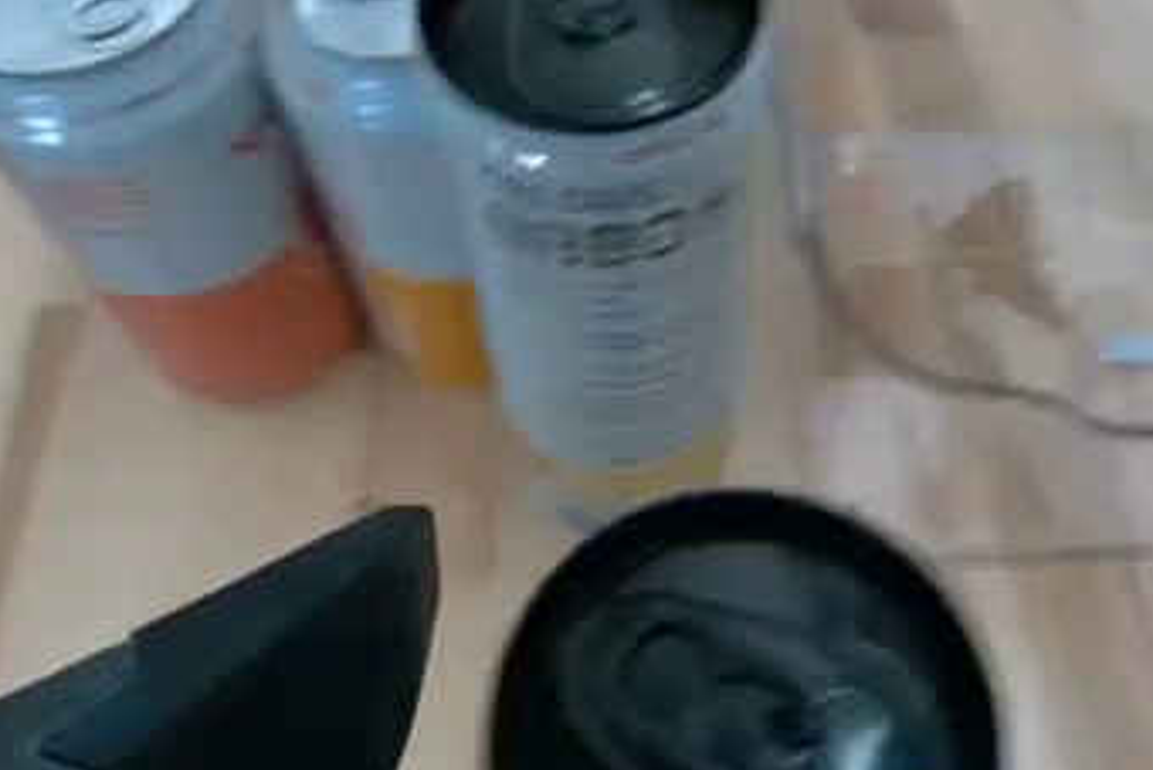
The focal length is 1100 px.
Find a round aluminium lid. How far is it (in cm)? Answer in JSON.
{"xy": [740, 720], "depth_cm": 11.9}
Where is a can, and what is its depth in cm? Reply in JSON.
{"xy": [100, 72], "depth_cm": 21.1}
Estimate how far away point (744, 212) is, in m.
0.186
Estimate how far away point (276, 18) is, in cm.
22.2
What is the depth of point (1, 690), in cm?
26.4
